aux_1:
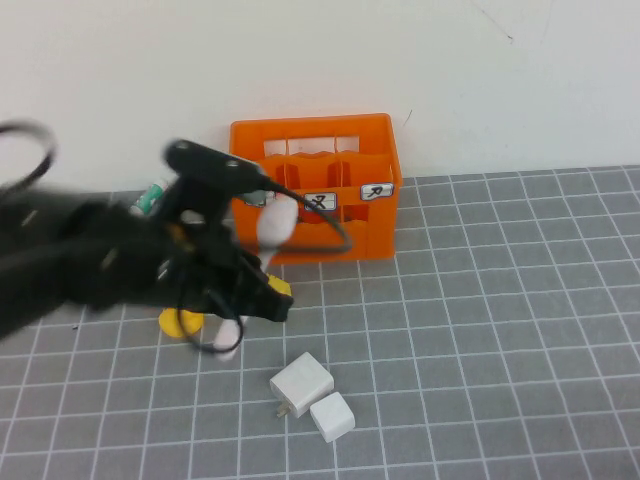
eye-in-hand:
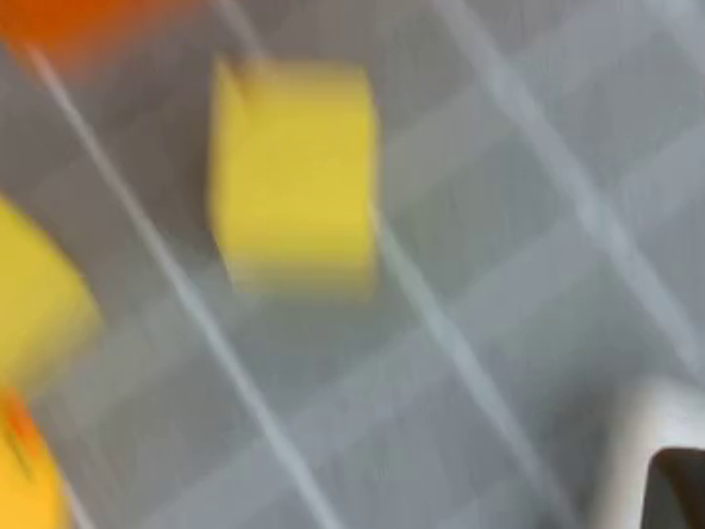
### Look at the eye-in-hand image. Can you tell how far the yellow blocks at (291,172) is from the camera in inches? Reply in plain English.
Estimated at 10.9 inches.

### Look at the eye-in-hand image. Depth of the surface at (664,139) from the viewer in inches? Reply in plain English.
That's 12.5 inches.

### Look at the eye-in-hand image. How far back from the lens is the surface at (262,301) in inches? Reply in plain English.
About 11.9 inches.

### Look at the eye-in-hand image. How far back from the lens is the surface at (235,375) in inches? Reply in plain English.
Estimated at 11.7 inches.

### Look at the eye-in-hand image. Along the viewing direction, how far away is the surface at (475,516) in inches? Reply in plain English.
Depth: 11.5 inches.

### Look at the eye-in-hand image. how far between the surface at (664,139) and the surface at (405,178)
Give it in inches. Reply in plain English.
Estimated: 2.8 inches.

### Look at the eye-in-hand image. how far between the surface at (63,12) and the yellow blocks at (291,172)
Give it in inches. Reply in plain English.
About 2.7 inches.

